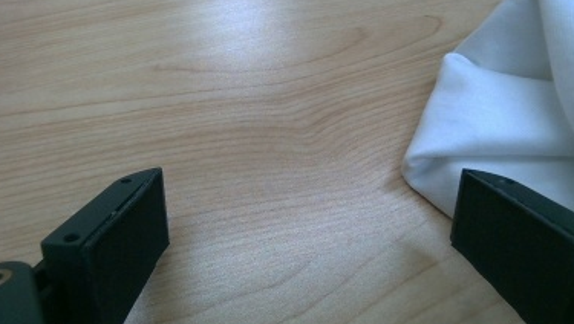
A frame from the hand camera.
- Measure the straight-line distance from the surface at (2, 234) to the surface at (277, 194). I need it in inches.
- Approx. 3.4 in
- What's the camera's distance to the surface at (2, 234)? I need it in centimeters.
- Approx. 10.0 cm
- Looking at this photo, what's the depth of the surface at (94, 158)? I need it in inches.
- Approx. 4.6 in
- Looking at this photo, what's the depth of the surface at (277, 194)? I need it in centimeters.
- Approx. 11.3 cm
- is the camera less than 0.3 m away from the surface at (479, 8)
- Yes
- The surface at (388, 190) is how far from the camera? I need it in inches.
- Approx. 4.6 in
